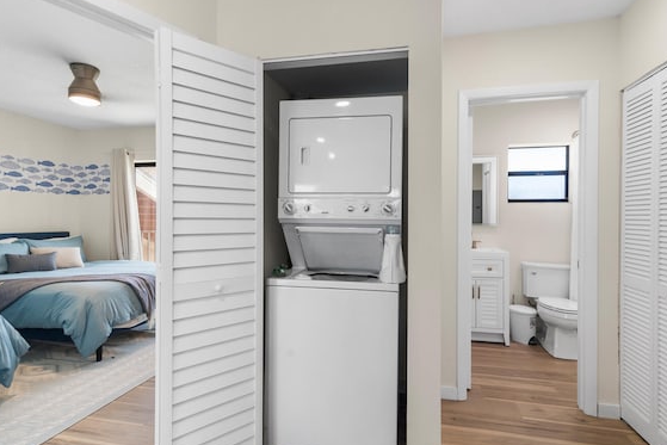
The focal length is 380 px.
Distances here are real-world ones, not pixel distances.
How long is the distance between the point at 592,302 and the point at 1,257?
5716mm

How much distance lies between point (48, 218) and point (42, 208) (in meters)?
0.20

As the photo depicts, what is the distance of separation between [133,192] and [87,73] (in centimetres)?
261

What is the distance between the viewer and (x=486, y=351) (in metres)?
3.52

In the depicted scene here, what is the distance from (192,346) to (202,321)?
11cm

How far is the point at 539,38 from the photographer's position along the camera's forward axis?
2.51 metres

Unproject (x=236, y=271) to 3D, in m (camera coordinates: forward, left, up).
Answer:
(1.86, 0.47, -0.24)

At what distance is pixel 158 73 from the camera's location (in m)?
1.65

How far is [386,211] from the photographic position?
1946 mm

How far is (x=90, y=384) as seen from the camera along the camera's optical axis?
2981 millimetres

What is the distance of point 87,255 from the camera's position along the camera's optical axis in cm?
591

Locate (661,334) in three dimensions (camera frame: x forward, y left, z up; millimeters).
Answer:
(1983, -1787, -610)

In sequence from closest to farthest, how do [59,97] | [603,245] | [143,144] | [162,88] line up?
[162,88] < [603,245] < [59,97] < [143,144]

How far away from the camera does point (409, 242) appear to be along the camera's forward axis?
181cm

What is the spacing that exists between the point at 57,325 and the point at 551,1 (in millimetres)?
4411

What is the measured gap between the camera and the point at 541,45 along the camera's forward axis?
2511 millimetres

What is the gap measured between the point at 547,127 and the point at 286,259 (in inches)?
128

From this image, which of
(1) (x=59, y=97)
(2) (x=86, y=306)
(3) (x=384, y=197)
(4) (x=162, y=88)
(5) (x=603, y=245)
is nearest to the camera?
(4) (x=162, y=88)

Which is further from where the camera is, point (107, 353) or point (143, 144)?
point (143, 144)

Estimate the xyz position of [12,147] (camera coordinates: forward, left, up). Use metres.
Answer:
(4.91, 4.04, 0.95)

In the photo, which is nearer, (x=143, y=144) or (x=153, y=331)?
(x=153, y=331)

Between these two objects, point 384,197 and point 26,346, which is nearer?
point 384,197

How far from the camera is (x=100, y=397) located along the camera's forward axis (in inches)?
109
